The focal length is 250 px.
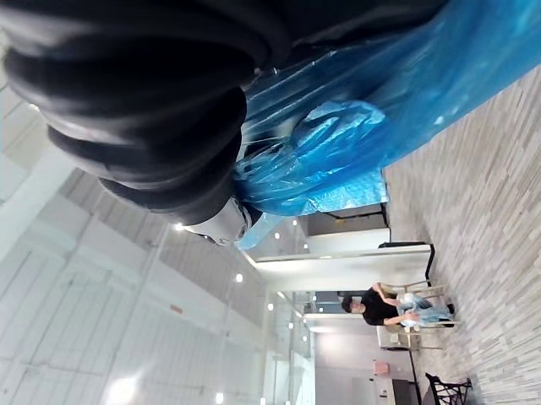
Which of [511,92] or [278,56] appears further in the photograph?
[511,92]

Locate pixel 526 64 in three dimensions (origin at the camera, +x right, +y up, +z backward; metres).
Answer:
(0.081, 0.045, -0.076)

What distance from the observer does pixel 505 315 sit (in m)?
1.726

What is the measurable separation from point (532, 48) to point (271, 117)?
0.086m

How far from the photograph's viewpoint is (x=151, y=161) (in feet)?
0.206

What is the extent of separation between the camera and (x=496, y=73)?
0.079 meters

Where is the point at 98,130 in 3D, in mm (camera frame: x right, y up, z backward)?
(-36, 18, -56)

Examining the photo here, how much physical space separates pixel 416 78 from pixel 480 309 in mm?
2825

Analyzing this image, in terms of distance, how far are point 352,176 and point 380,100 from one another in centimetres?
3.4

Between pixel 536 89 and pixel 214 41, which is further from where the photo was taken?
pixel 536 89

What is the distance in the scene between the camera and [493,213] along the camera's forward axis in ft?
5.607

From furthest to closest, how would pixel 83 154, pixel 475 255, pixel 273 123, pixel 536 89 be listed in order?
1. pixel 475 255
2. pixel 536 89
3. pixel 273 123
4. pixel 83 154

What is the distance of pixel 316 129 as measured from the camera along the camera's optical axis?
0.101 metres

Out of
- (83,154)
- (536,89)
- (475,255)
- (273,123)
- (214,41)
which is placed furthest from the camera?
(475,255)

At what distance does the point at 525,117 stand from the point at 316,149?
5.855 feet

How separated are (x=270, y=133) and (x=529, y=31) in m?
0.087

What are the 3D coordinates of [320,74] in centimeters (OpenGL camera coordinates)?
(2.1, 5.0, -9.4)

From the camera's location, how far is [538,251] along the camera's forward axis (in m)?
1.293

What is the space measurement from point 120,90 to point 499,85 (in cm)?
11.3

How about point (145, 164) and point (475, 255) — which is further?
point (475, 255)

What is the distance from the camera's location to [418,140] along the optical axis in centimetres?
10.7

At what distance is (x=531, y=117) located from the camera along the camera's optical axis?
3.962ft

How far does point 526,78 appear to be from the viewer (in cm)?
119.8
